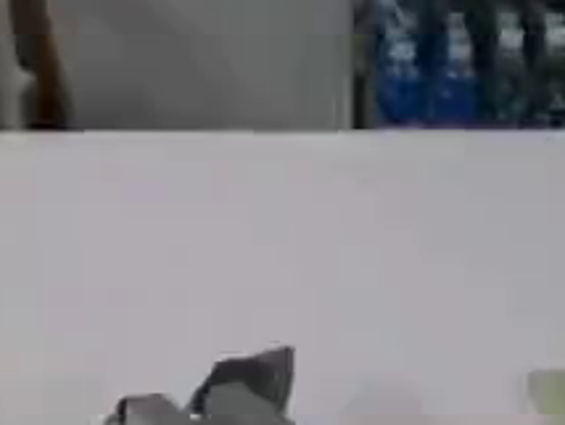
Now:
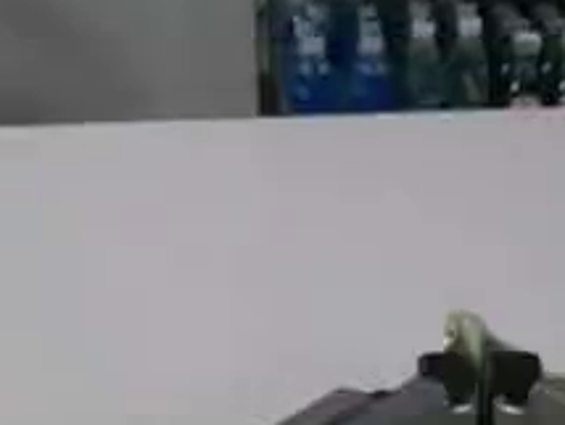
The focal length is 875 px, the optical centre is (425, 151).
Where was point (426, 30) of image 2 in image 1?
[514, 39]
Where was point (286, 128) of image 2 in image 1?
[407, 142]
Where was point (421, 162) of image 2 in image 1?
[532, 178]
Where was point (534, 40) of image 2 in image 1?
out of view
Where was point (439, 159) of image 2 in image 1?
[549, 176]
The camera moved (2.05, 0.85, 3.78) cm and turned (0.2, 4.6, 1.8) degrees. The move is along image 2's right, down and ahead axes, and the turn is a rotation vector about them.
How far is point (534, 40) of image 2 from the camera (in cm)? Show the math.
Match in image 1: out of view, so can't triangulate
Depth ≈ 122.7 cm
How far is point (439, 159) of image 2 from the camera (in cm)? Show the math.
Match in image 1: (549, 176)
Lens distortion: small
With the camera's turn undone = (549, 176) rotated by (-0.2, -4.6, -1.8) degrees = (479, 176)
Shift in x = 479 − 439 = 40 px
Pixels from centre = 479 − 425 = 54 px
Depth = (focal length × move right − pixels from centre × move ahead) / shift = (875 × 2.05 − 54 × 3.78) / 40 = (1793.75 − 204.12) / 40 = 1589.63 / 40 = 39.7 cm
